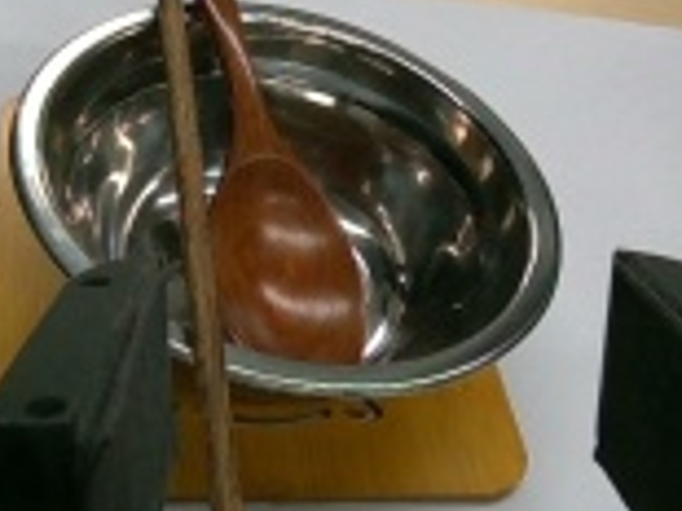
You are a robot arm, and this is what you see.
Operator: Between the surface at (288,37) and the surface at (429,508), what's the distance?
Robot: 0.139 m.
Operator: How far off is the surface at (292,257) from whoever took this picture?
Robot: 0.246 m.
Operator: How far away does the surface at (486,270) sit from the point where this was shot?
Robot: 0.249 m.
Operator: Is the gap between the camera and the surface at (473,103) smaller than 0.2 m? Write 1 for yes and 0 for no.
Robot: 0
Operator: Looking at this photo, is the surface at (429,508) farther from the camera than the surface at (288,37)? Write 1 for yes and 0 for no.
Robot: 0
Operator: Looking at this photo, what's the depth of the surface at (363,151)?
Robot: 0.285 m.
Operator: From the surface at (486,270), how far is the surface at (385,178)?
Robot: 0.049 m.
